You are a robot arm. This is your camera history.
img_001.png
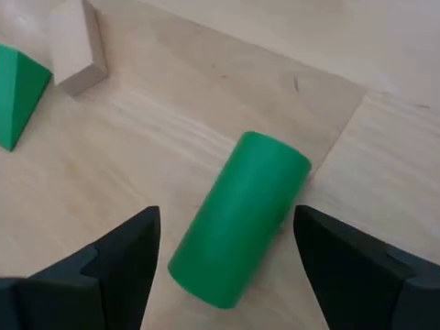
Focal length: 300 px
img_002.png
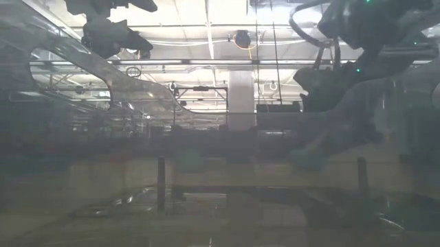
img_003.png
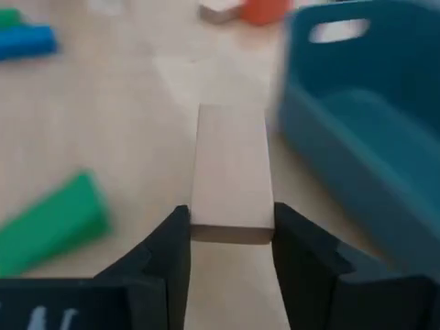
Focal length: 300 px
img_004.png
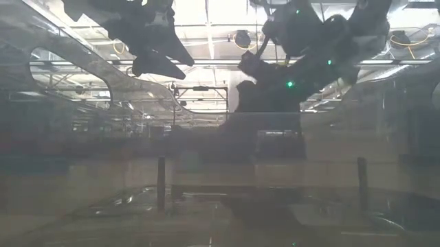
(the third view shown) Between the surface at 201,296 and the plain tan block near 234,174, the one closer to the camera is the plain tan block near 234,174.
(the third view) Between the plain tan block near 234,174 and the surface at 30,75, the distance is 21.6 centimeters.
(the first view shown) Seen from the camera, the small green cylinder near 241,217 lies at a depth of 10.0 centimeters.
